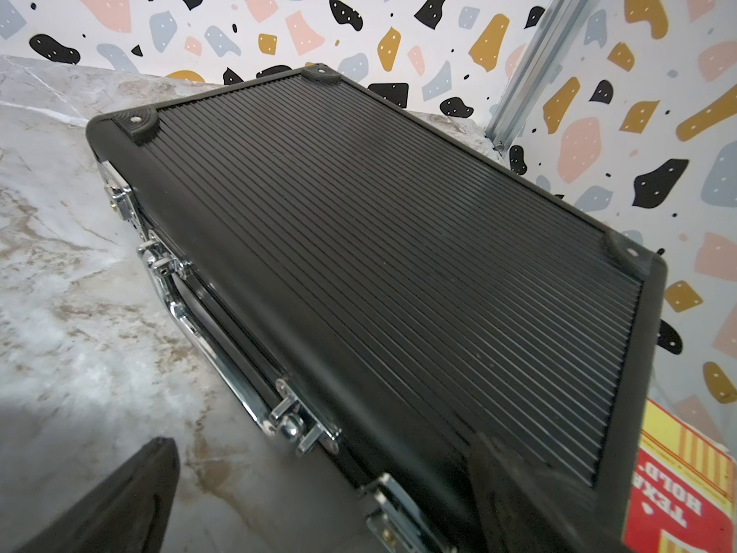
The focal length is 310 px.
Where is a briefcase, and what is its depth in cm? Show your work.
Position in the image: (368, 264)
Edge pixels: (97, 161), (635, 467)
Size in the image = sqrt((635 - 97)^2 + (467 - 161)^2) = 619 px
Physical size ≈ 26.8 cm
Distance = focal length * physical size / size in the image = 310 * 26.8 / 619 = 13.4 cm
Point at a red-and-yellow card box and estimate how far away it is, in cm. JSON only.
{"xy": [680, 483], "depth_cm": 14.7}
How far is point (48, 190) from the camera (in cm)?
22.5
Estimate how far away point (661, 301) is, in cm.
16.2
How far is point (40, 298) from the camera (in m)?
0.17
